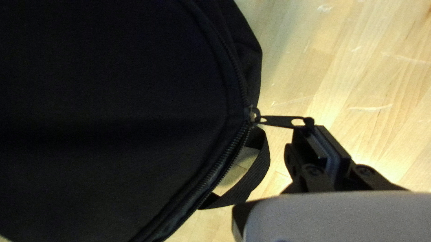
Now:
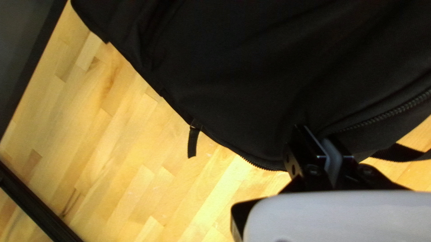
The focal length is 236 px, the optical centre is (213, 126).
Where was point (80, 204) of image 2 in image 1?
out of view
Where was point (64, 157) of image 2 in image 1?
out of view
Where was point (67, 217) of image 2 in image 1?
out of view
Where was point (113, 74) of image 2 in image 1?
out of view
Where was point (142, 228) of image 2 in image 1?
out of view
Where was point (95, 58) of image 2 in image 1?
out of view
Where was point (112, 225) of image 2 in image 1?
out of view
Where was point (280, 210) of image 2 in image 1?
on the gripper
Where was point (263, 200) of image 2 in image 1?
on the gripper
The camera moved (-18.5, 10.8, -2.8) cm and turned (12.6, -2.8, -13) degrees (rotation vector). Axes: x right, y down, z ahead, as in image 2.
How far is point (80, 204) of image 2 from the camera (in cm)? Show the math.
In image 1: out of view, so can't triangulate
Estimated depth ≈ 40.3 cm
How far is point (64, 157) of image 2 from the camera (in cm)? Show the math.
In image 1: out of view, so can't triangulate
Estimated depth ≈ 41.2 cm
